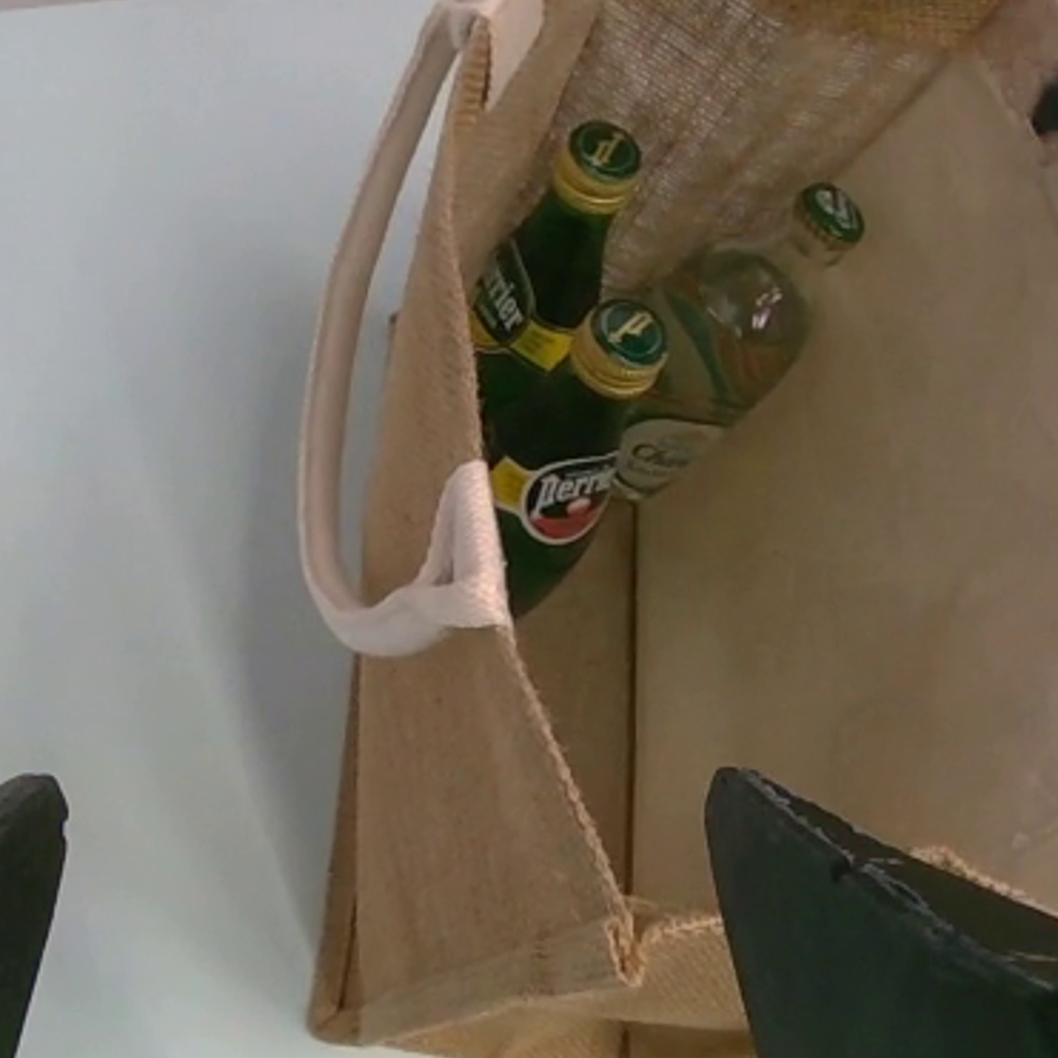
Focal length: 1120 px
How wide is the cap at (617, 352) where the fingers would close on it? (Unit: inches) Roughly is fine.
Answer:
1 inch
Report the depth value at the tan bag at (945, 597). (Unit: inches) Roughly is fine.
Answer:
It's about 15 inches away.
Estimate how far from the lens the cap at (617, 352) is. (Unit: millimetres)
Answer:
The cap at (617, 352) sits about 336 millimetres away.
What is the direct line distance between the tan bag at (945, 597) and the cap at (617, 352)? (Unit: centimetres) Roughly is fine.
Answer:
Looks like 15 centimetres.
